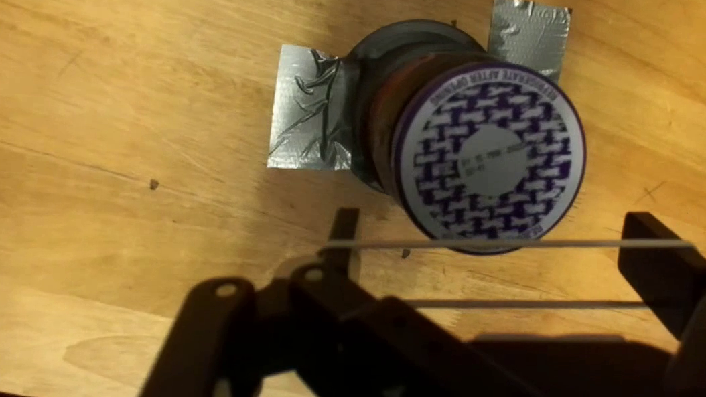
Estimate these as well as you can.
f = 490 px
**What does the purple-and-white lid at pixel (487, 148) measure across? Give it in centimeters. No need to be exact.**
6

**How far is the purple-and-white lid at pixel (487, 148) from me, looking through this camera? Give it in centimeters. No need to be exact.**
16

